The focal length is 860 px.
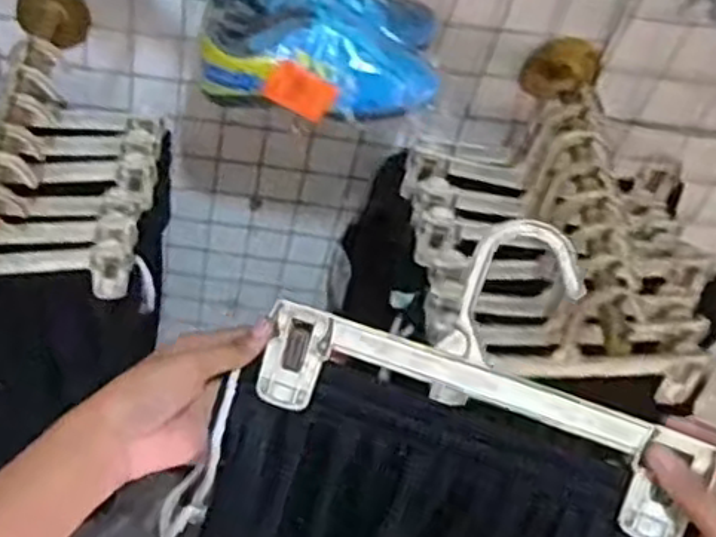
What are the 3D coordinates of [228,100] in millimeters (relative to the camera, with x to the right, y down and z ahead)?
(-114, -145, 731)

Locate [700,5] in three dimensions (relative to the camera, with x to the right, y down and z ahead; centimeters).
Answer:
(24.5, -19.8, 71.6)

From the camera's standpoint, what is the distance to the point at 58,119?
2.697ft

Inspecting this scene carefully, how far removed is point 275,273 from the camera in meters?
1.11

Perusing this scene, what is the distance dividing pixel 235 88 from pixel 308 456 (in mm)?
333

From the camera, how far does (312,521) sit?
0.55 m

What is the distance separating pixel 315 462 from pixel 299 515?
0.04 meters

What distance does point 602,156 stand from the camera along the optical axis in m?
0.83

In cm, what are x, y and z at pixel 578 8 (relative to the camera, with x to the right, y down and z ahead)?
(18.7, -23.3, 83.1)

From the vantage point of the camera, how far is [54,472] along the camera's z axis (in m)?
0.45

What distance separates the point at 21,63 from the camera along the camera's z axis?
75.5 cm

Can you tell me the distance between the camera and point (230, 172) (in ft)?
3.24

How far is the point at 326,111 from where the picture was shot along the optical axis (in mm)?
730

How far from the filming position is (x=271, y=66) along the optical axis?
2.297ft
